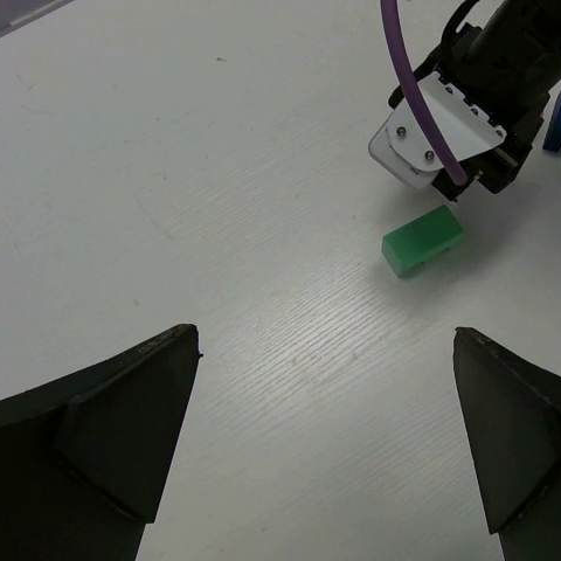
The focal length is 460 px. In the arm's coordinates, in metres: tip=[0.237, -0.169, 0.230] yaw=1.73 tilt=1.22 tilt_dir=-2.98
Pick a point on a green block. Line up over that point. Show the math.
Green block: at (416, 242)
Going straight down, the gripper lands at: (339, 400)
Gap right in the image ≈ 0.062 m
Gap up in the image ≈ 0.119 m
Image right, in the arm's axes = (cos(yaw), sin(yaw)) = (cos(1.73), sin(1.73)) = (-0.159, 0.987)
Image up, in the arm's axes = (-sin(yaw), cos(yaw)) = (-0.987, -0.159)
Move = gap right · image right + gap up · image up = 0.062 · (-0.159, 0.987) + 0.119 · (-0.987, -0.159) = (-0.127, 0.042) m
New position = tip + move = (0.237, -0.169) + (-0.127, 0.042) = (0.110, -0.127) m
Length of the move = √((-0.127)² + 0.042²) = 0.134 m
Lined up before the move (within 0.02 m)? 0.134 ≥ 0.02, so no
